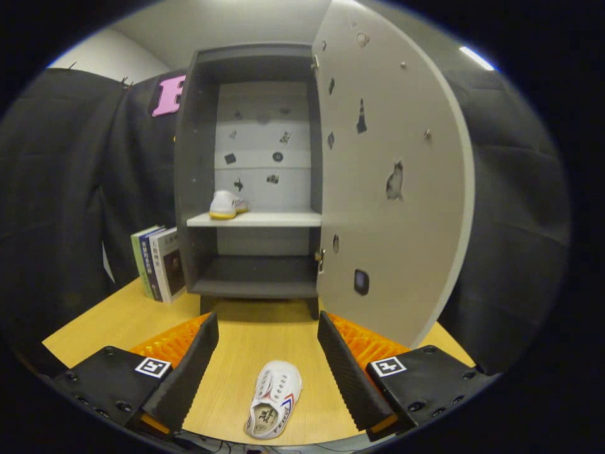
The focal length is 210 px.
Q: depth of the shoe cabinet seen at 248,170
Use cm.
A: Estimated at 67.3 cm.
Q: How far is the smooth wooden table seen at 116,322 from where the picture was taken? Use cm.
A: 34.1 cm or so.
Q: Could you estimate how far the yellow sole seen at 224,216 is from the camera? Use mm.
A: It's roughly 431 mm from the lens.
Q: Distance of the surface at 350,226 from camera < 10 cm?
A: no
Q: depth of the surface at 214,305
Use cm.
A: Roughly 52.6 cm from the viewpoint.
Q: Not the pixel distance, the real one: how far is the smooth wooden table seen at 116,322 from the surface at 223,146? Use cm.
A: 75.3 cm
